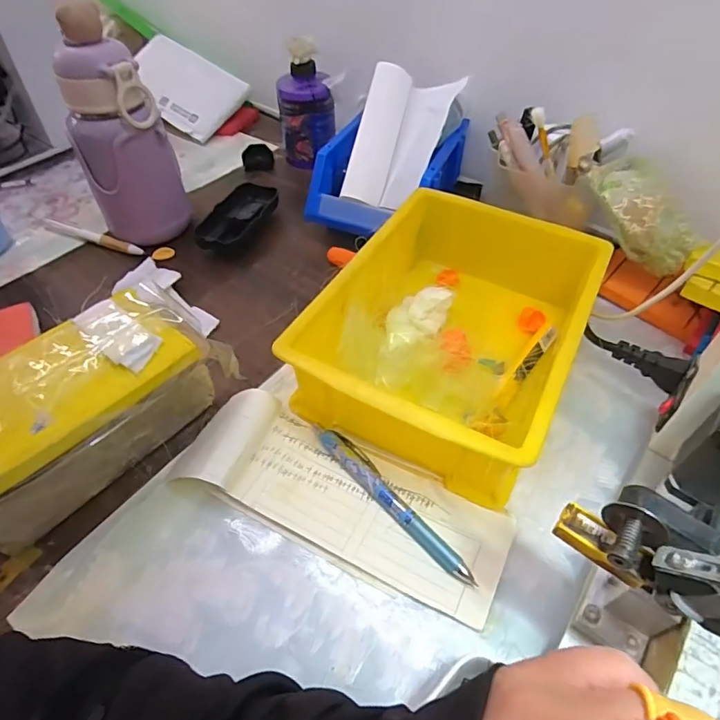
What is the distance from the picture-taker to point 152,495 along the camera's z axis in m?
0.33

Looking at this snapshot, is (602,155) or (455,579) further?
(602,155)

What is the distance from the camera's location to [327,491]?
1.092 ft

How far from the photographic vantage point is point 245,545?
313mm

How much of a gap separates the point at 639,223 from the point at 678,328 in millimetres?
99

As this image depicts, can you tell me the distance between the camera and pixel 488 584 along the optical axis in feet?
0.96

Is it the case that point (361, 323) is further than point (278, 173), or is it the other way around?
point (278, 173)

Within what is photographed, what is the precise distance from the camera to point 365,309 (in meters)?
0.39

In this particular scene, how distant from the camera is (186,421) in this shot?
1.200ft

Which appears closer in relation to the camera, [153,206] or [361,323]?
[361,323]

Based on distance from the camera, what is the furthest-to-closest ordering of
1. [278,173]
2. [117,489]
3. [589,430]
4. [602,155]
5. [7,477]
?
[278,173] → [602,155] → [589,430] → [117,489] → [7,477]

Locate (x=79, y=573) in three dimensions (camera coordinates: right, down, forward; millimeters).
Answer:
(-170, 130, 300)

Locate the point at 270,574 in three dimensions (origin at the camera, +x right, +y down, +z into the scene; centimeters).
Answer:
(-5.5, 13.1, 30.1)

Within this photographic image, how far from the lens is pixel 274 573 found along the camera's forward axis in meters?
0.30

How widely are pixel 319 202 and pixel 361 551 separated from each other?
339mm

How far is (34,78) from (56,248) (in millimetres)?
212

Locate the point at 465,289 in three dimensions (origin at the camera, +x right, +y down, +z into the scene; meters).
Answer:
(0.100, -0.067, 0.469)

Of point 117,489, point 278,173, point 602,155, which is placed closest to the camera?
point 117,489

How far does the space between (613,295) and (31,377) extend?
461 millimetres

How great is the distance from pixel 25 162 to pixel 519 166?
1.875 ft

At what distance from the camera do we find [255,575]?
0.990 ft

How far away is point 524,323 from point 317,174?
249mm

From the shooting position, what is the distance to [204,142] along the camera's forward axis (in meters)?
0.66
